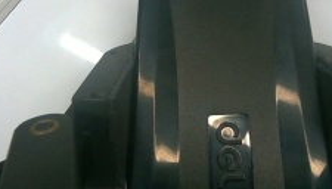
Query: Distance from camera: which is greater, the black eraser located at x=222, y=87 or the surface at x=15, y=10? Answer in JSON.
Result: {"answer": "surface at x=15, y=10"}
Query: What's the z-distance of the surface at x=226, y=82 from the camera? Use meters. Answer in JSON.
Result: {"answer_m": 0.076}
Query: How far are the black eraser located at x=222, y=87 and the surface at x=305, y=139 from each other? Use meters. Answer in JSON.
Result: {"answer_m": 0.023}
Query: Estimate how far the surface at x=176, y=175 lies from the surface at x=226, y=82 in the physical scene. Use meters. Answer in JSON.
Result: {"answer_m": 0.024}
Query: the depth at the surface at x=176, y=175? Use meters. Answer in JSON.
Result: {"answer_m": 0.072}
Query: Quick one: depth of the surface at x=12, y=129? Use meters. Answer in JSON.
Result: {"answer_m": 0.119}
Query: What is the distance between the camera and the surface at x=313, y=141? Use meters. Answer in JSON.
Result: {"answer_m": 0.073}
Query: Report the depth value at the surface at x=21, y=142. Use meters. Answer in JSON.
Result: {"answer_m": 0.067}
